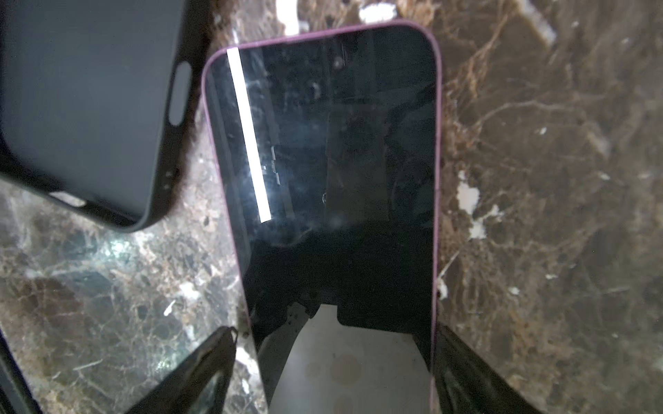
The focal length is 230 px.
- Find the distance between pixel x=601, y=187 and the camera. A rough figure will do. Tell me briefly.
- Around 8 cm.
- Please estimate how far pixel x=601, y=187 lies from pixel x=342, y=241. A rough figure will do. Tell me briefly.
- Approximately 9 cm.
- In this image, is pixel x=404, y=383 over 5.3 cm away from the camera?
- yes
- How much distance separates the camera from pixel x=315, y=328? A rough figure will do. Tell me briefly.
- I'd say 10 cm.
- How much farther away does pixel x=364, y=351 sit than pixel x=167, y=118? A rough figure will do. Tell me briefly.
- Pixel x=364, y=351 sits 2 cm further back.
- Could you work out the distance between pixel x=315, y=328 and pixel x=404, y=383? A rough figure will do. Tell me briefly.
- Best guess: 4 cm.
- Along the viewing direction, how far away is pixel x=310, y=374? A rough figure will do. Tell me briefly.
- 10 cm or so.
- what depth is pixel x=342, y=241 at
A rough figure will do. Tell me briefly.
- 9 cm from the camera.
